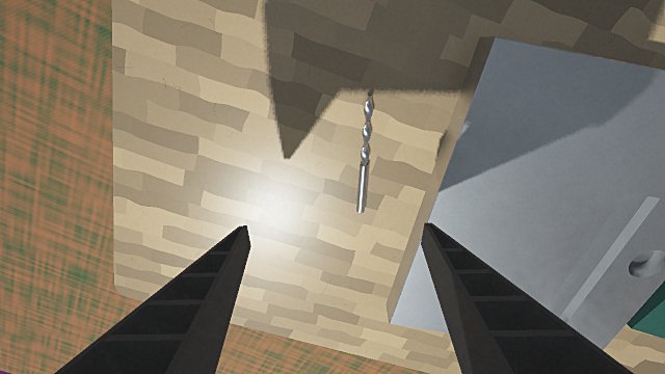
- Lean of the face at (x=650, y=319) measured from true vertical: 89°
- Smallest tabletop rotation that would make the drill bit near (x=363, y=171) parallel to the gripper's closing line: 87°
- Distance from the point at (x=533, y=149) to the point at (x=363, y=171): 8.1cm
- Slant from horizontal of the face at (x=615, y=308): 0°
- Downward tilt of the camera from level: 64°
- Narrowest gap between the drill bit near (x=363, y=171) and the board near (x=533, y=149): 3.2cm
